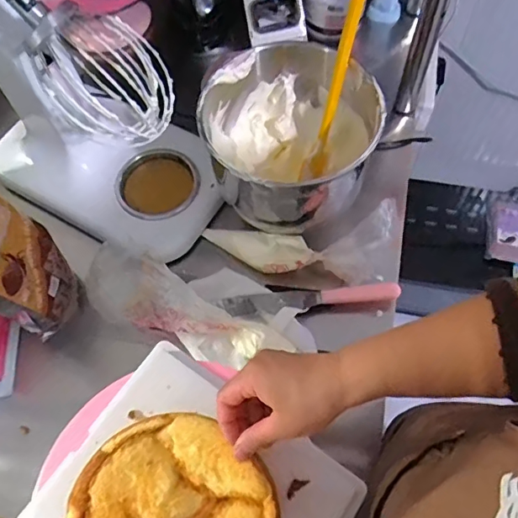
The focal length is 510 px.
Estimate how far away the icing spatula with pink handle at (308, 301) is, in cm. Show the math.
Opposite edges: (222, 308), (401, 290)
Physical span ≈ 25.0 cm
Span in pixels = √((401 − 222)² + (308 − 290)²) = 180 px
Distance = focal length × physical span / span in pixels = 510 × 25.0 / 180 = 70.8 cm
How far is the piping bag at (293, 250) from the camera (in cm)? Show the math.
Opposite edges: (203, 236), (396, 204)
Physical span ≈ 28.0 cm
Span in pixels = √((396 − 203)² + (236 − 204)²) = 196 px
Distance = focal length × physical span / span in pixels = 510 × 28.0 / 196 = 72.9 cm
